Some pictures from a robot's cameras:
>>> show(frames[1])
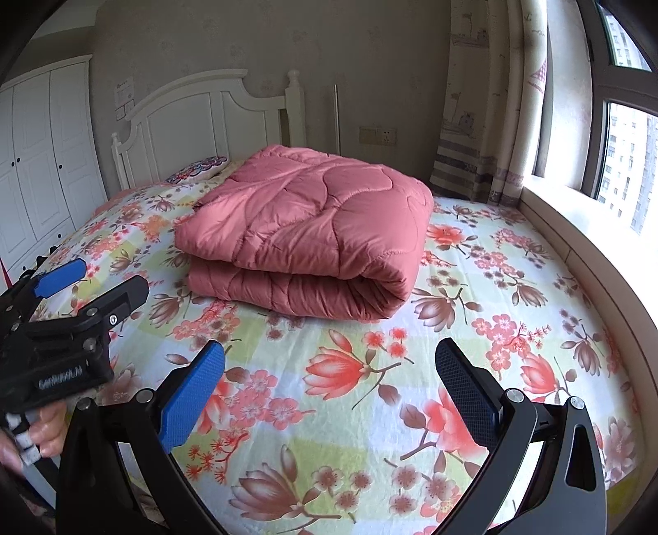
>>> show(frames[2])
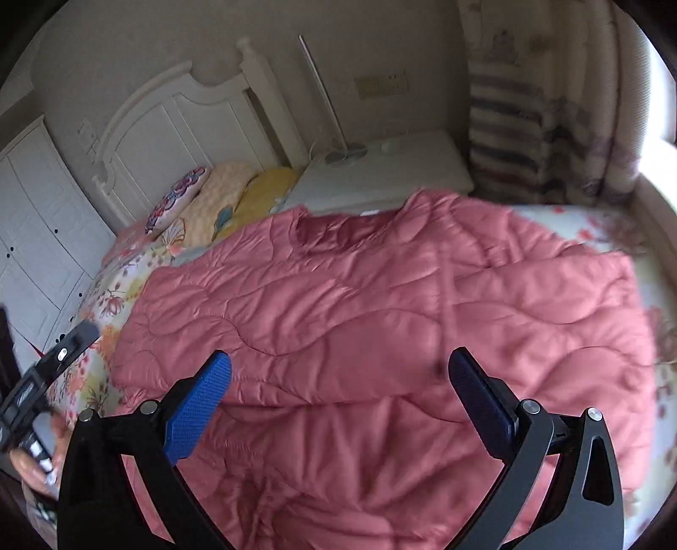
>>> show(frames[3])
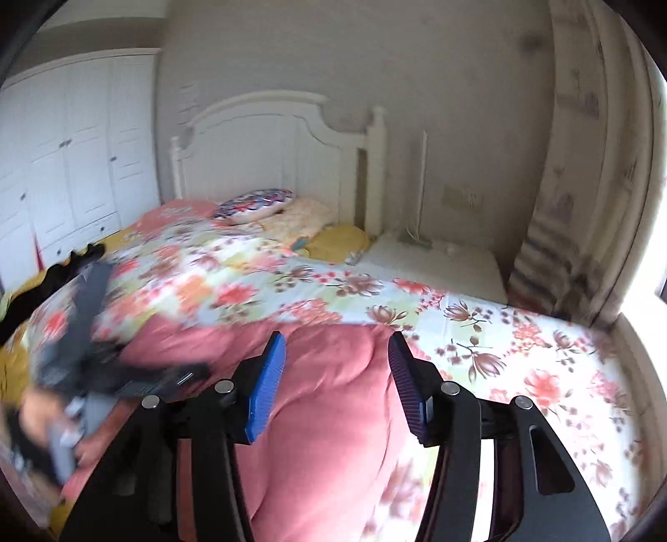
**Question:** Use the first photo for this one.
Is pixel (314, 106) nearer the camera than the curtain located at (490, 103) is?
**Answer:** no

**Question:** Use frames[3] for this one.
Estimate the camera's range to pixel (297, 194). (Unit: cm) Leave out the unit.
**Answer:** 126.4

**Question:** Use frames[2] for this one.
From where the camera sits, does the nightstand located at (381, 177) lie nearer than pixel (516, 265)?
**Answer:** no

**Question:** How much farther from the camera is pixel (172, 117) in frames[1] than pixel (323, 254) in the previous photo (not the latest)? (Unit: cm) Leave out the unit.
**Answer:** 81.4

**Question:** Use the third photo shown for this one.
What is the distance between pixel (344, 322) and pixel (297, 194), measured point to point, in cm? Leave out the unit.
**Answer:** 103.9

